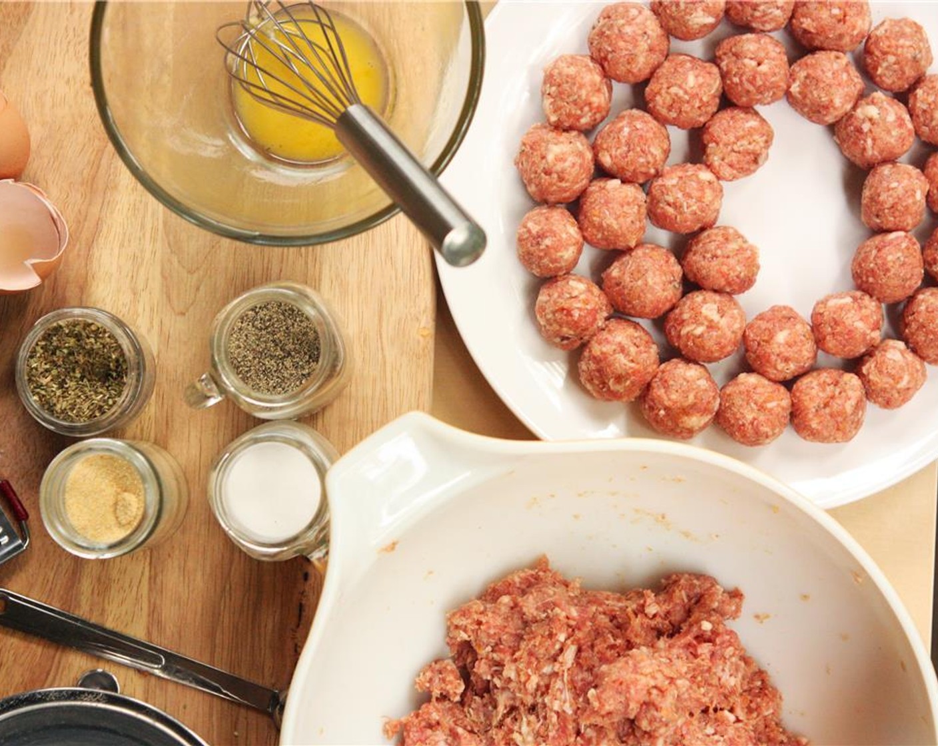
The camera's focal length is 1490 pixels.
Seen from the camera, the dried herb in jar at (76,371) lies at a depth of 0.67m.
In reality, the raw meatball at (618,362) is 0.03m wide.
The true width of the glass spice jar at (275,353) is 0.06m.
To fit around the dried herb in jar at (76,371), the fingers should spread 0.05m.
